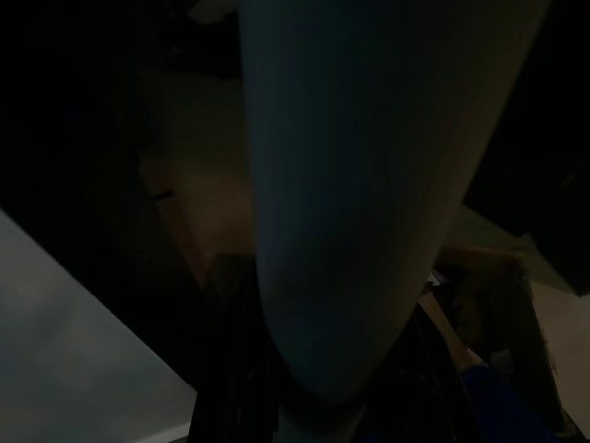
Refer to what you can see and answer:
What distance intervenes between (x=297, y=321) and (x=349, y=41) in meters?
0.047

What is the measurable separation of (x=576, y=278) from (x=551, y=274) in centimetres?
8.8

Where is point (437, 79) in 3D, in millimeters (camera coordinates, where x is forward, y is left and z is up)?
(46, -17, 17)

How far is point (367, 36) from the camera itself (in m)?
0.043

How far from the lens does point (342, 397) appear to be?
0.230ft

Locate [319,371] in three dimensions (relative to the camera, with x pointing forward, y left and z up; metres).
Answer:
(0.074, -0.004, -0.030)

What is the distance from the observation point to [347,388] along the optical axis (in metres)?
0.070

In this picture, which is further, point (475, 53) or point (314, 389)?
point (314, 389)

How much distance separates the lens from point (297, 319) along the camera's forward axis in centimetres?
6.8

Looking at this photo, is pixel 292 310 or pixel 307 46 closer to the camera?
pixel 307 46

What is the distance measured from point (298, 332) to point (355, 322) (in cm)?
1.1

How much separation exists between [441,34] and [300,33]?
17 millimetres

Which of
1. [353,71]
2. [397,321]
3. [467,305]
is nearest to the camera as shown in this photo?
[353,71]

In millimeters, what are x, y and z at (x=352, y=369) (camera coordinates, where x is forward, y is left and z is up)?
(69, -10, -28)

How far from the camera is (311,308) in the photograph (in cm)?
6.5

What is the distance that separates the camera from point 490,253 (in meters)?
0.936

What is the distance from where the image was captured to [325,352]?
70 mm

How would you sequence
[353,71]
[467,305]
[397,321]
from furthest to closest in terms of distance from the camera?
[467,305]
[397,321]
[353,71]

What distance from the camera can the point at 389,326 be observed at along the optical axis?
66 millimetres

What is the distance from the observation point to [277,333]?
71 mm
